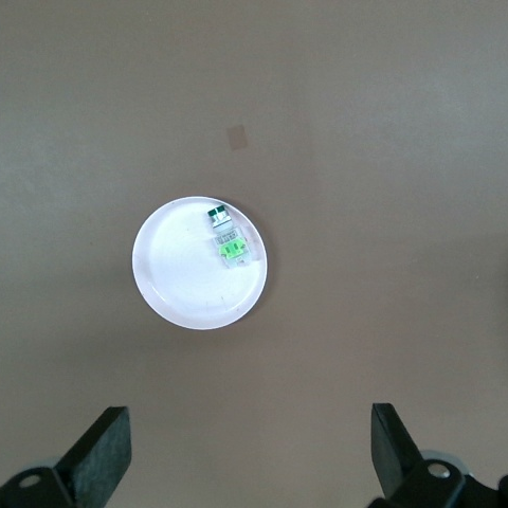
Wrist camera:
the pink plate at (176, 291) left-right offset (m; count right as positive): -0.137
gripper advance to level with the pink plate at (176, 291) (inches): 16.4
